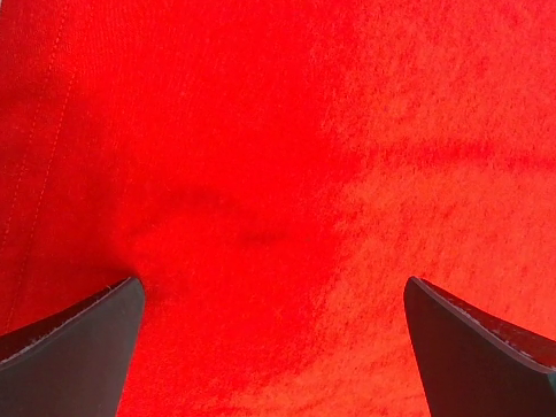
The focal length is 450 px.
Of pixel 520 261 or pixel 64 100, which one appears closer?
pixel 64 100

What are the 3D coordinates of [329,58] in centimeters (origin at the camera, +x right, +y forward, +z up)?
(1.9, 17.1, 5.6)

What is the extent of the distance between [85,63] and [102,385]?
91mm

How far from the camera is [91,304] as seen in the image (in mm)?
114

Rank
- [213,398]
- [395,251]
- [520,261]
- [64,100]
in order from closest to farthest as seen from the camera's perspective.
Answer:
[64,100] < [213,398] < [395,251] < [520,261]

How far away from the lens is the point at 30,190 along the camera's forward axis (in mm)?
131

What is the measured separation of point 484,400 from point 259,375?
3.92 inches

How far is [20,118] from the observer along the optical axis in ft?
0.419

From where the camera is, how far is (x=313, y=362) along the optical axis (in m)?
0.184

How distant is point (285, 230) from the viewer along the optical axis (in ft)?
0.560

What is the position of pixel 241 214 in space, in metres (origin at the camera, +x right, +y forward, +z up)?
(-0.013, 0.162, -0.002)

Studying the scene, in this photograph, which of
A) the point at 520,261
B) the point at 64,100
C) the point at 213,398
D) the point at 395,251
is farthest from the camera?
the point at 520,261

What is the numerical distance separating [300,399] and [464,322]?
0.103 metres

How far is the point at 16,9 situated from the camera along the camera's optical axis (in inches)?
4.91

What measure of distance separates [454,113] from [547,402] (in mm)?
156

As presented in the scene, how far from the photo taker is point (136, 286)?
0.465ft

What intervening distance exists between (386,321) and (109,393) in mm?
125

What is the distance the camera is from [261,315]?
170 millimetres

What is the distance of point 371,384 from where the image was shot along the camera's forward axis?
201 mm

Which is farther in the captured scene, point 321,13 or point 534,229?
point 534,229

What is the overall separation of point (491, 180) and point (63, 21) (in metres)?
0.191

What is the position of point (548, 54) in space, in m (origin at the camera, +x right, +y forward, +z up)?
(0.134, 0.227, 0.076)

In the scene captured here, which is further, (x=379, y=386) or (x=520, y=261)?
(x=520, y=261)
